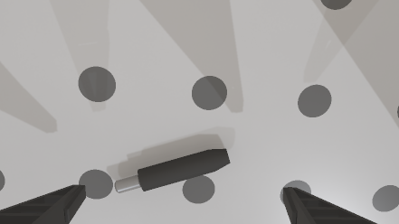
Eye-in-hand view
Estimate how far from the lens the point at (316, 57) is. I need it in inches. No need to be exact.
Looks like 7 inches.
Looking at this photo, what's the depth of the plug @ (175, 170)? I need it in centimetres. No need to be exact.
I'd say 17 centimetres.
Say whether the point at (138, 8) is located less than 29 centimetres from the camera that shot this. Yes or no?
yes
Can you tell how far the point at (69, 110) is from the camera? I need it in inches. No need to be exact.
About 7 inches.
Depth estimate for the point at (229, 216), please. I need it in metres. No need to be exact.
I'd say 0.19 metres.
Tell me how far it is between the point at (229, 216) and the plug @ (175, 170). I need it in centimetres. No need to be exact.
It comes to 4 centimetres.
